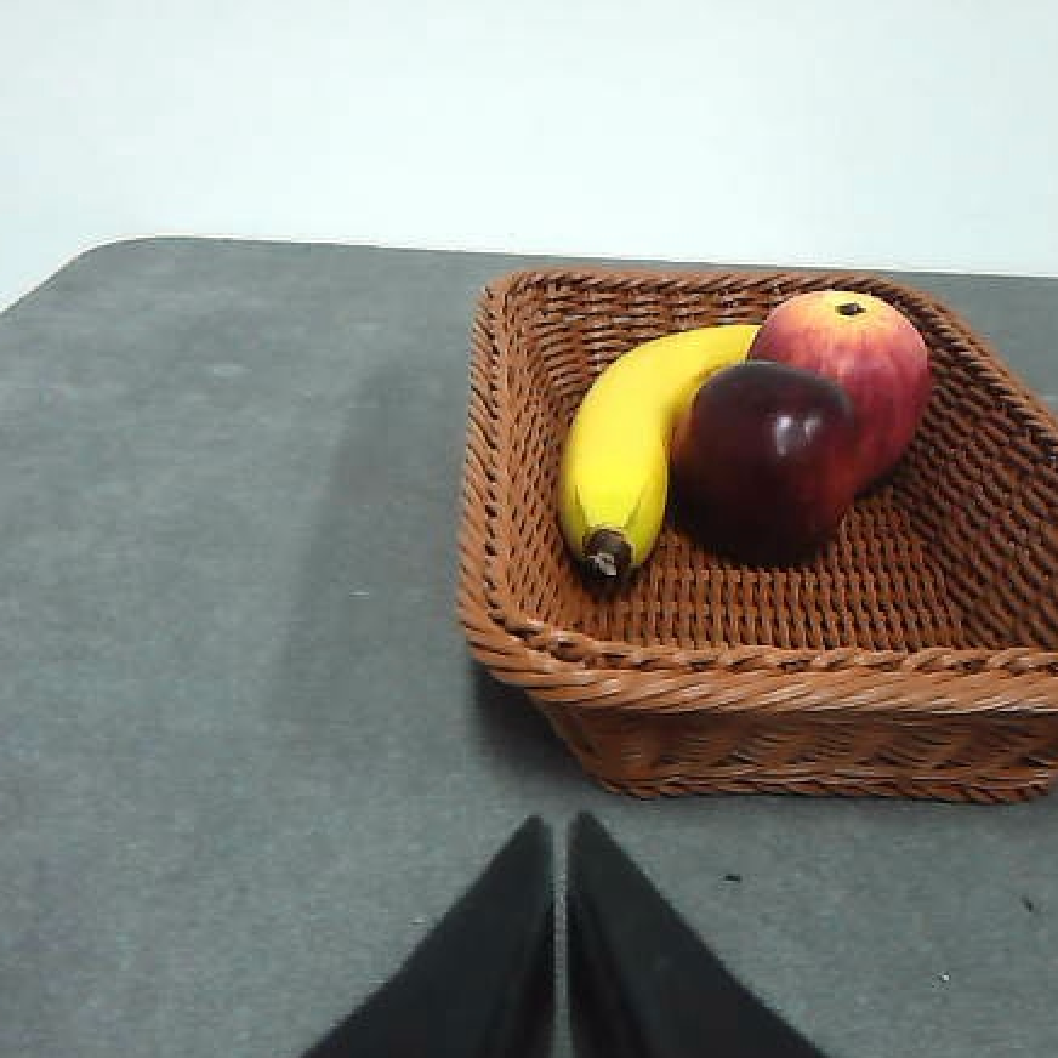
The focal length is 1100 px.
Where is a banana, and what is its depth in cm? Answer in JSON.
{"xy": [636, 399], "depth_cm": 39.7}
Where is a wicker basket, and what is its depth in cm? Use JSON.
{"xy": [998, 612], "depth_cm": 35.1}
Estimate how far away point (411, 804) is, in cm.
29.4
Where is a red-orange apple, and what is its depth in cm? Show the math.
Pixel: (848, 338)
Opposite edges: (793, 296), (911, 434)
Span in pixels = sqrt((911 - 793)^2 + (434 - 296)^2) = 182 px
Real span: about 6.9 cm
Depth = focal length * real span / span in pixels = 1100 * 6.9 / 182 = 41.7 cm
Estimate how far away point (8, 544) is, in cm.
39.4
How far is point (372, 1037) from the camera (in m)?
0.08
